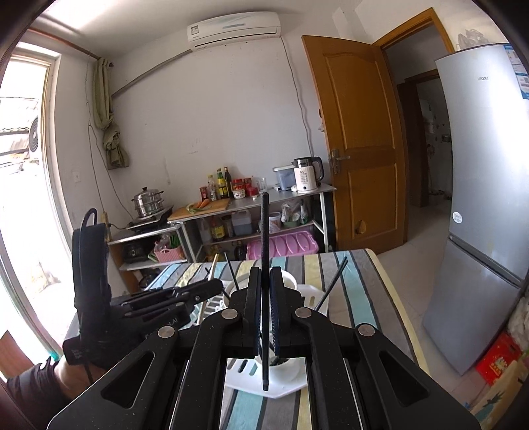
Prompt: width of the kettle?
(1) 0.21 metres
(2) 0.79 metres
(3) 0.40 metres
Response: 1

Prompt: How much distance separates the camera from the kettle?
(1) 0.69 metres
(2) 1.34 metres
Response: 2

